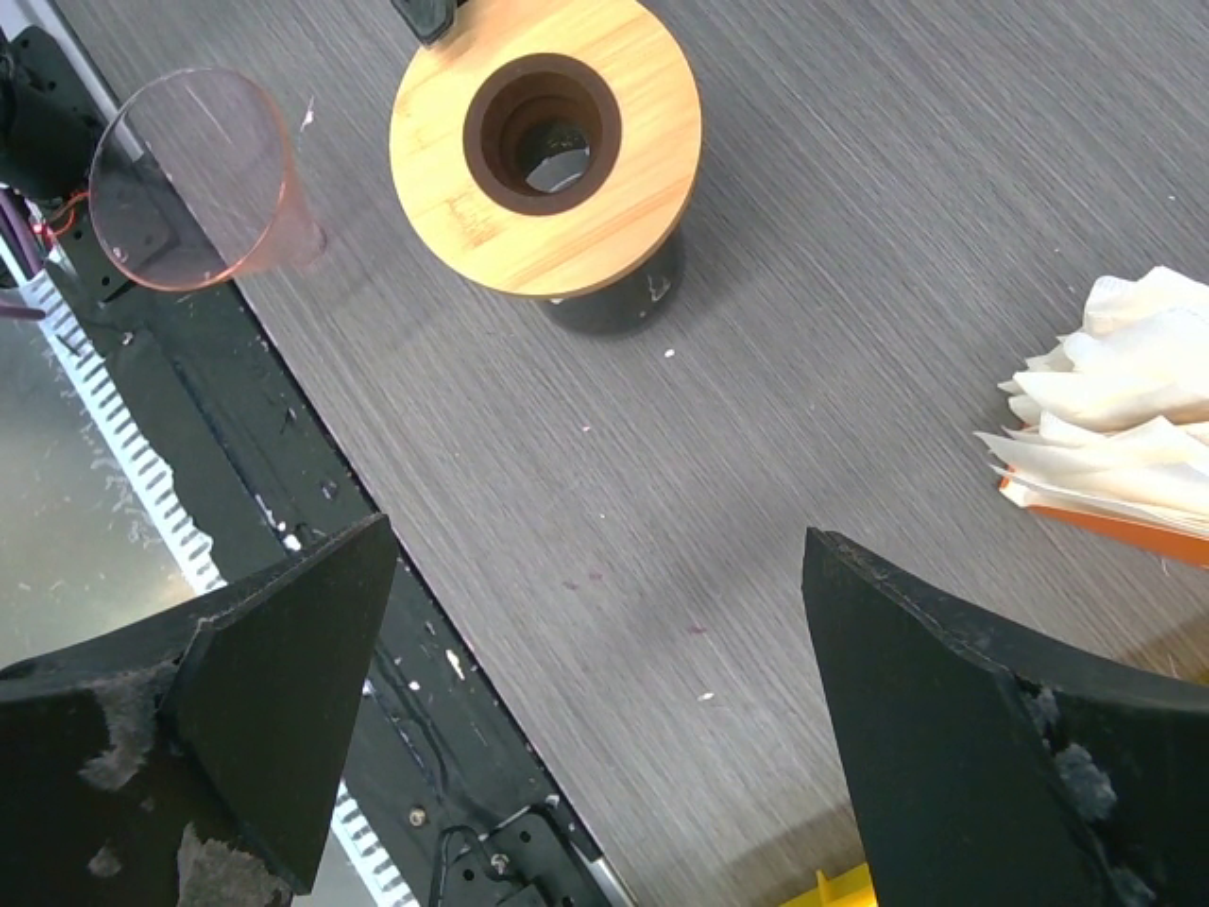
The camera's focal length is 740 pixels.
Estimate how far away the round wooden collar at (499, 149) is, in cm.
29.2
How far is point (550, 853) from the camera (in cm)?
40.0
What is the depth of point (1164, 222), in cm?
36.4
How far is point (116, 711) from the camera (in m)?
0.067
